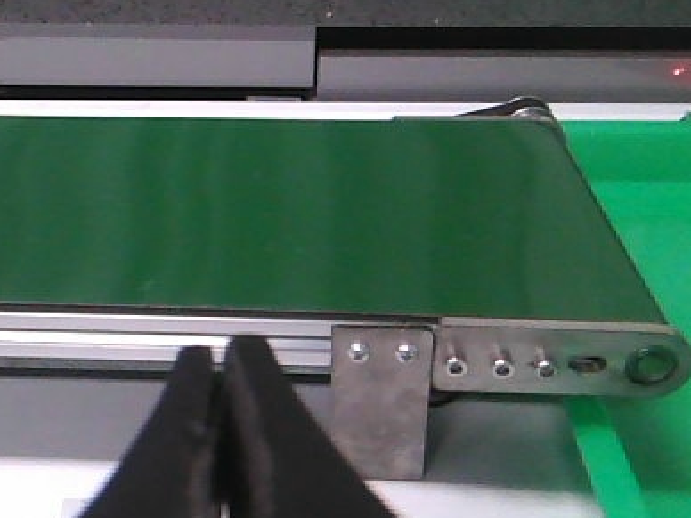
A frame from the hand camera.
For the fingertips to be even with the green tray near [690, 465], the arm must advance 15.3 centimeters.
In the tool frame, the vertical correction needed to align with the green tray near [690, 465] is 13.6 centimeters down.
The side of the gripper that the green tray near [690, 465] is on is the right.
